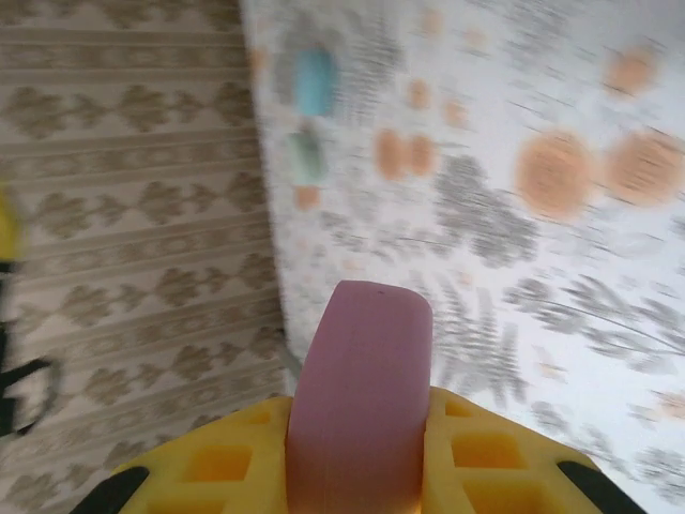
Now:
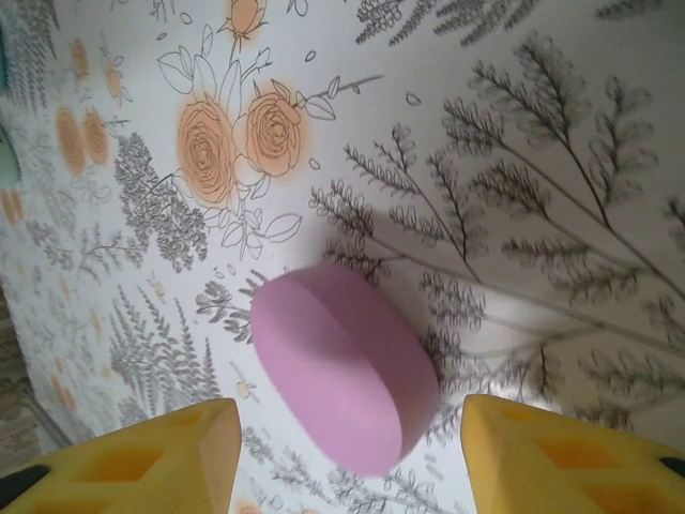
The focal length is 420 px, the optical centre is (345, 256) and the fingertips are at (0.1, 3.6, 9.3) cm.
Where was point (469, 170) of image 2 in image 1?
out of view
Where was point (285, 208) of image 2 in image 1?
[642, 231]
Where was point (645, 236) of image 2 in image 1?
out of view
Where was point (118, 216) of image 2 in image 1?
[429, 217]
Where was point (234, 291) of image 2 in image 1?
[557, 290]
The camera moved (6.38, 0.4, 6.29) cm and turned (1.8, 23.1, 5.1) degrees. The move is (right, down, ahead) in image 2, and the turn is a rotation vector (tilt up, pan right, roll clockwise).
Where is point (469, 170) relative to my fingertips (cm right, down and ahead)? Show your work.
In image 1: out of view, so can't triangulate
Depth: about 9.6 cm
Right of the camera = (x - centre x) * depth / focal length = (469 - 345) * 9.6 / 420 = 2.8 cm
Down from the camera = (y - centre y) * depth / focal length = (170 - 256) * 9.6 / 420 = -2.0 cm
From the fingertips = (right, down, depth) - fingertips = (2.8, -2.0, 9.6) - (0.1, 3.6, 9.3) = (2.7, -5.6, 0.3) cm
If I closed now, would that point be between the fingertips? no
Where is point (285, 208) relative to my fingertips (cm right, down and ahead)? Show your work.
In image 1: (642, 231)
Lens distortion: small
Without the rotation = (642, 231) rotated by (-1.8, -23.1, -5.1) degrees = (433, 232)
Disparity in x = 433 - 285 = 148 px
Pixels from centre = 433 - 345 = 88 px
Depth = (focal length * move right - pixels from centre * move ahead) / disparity = (420 * 6.38 - 88 * 6.29) / 148 = (2679.6 - 553.52) / 148 = 2126.08 / 148 = 14.4 cm
Right of the camera = (x - centre x) * depth / focal length = (285 - 345) * 14.4 / 420 = -2.1 cm
Down from the camera = (y - centre y) * depth / focal length = (208 - 256) * 14.4 / 420 = -1.6 cm
From the fingertips = (right, down, depth) - fingertips = (-2.1, -1.6, 14.4) - (0.1, 3.6, 9.3) = (-2.2, -5.2, 5.1) cm
If I closed now, would that point be between the fingertips? no
